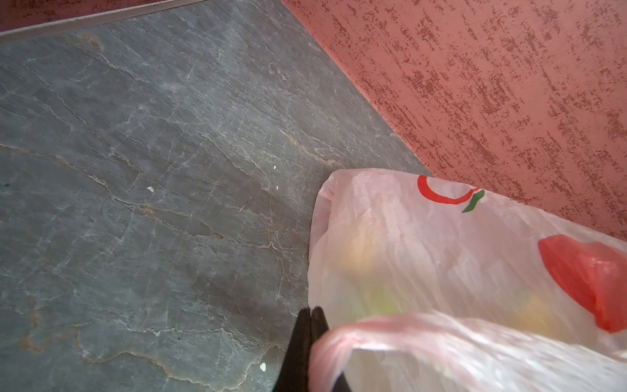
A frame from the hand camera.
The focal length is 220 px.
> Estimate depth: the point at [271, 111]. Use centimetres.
34.6 cm.
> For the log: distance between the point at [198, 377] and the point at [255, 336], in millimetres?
52 mm.
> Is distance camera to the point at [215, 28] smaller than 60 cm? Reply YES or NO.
YES.
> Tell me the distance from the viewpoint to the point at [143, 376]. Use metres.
0.162 m.
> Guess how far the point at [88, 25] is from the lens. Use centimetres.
23.5 cm.
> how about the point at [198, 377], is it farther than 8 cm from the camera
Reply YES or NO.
YES.
